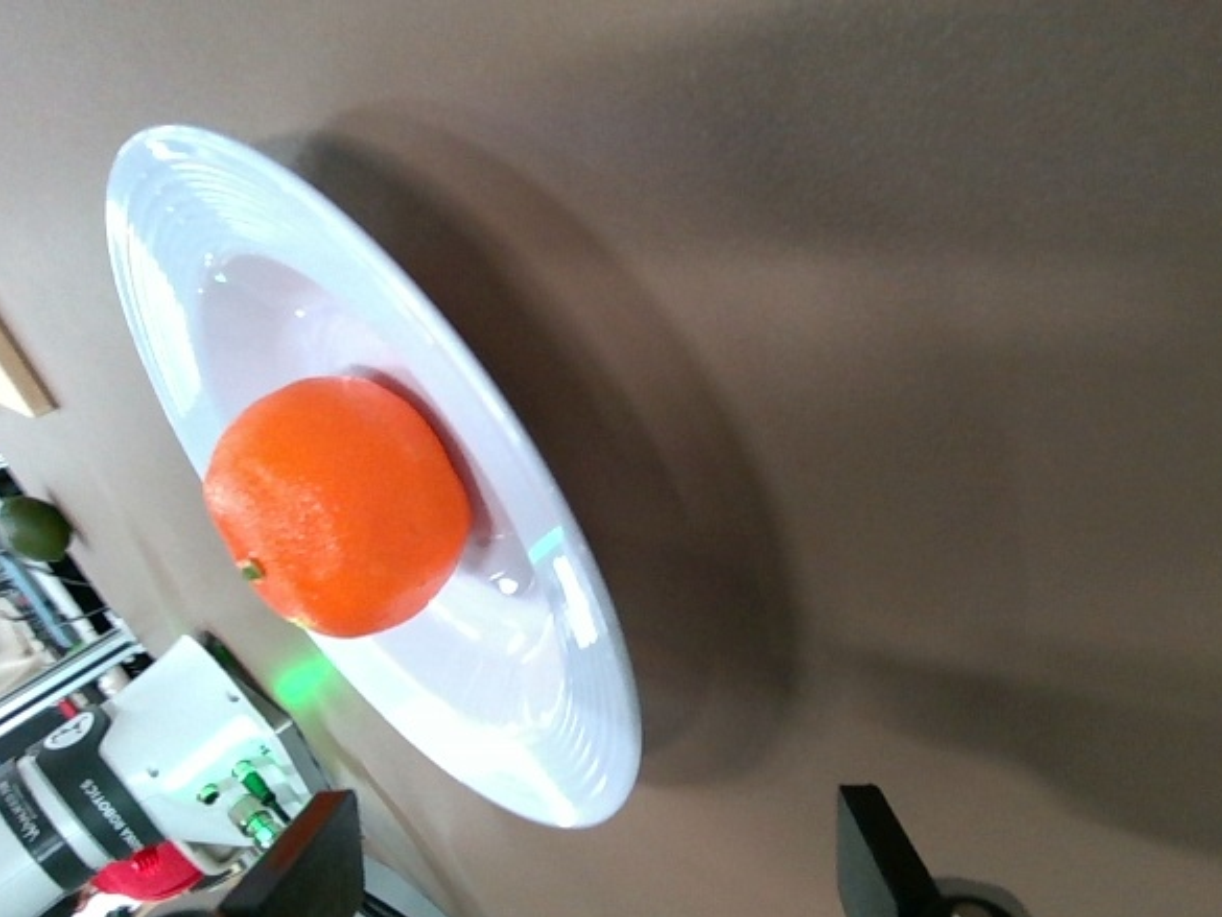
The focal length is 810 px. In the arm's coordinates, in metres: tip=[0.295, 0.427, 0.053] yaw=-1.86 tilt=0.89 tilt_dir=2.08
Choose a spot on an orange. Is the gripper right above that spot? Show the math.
Orange: pixel (337, 506)
Going straight down, the gripper lands at: (751, 642)
Offset right in the image ≈ -0.098 m
Offset up in the image ≈ 0.020 m
Image right, in the arm's axes = (cos(yaw), sin(yaw)) = (cos(-1.86), sin(-1.86)) = (-0.285, -0.958)
Image up, in the arm's axes = (-sin(yaw), cos(yaw)) = (0.958, -0.285)
Move = offset right × image right + offset up × image up = -0.098 × (-0.285, -0.958) + 0.020 × (0.958, -0.285) = (0.047, 0.088) m
Target = tip + move = (0.295, 0.427) + (0.047, 0.088) = (0.342, 0.515) m
Distance to move = √(0.047² + 0.088²) = 0.100 m
Lined up (within 0.02 m)? 0.100 ≥ 0.02, so no
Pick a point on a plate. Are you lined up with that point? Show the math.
Plate: pixel (253, 260)
Going straight down, the gripper lands at: (751, 642)
Offset right in the image ≈ -0.140 m
Offset up in the image ≈ 0.068 m
Image right, in the arm's axes = (cos(yaw), sin(yaw)) = (cos(-1.86), sin(-1.86)) = (-0.285, -0.958)
Image up, in the arm's axes = (-sin(yaw), cos(yaw)) = (0.958, -0.285)
Move = offset right × image right + offset up × image up = -0.140 × (-0.285, -0.958) + 0.068 × (0.958, -0.285) = (0.105, 0.115) m
Target = tip + move = (0.295, 0.427) + (0.105, 0.115) = (0.400, 0.542) m
Distance to move = √(0.105² + 0.115²) = 0.156 m
Lined up (within 0.02 m)? 0.156 ≥ 0.02, so no
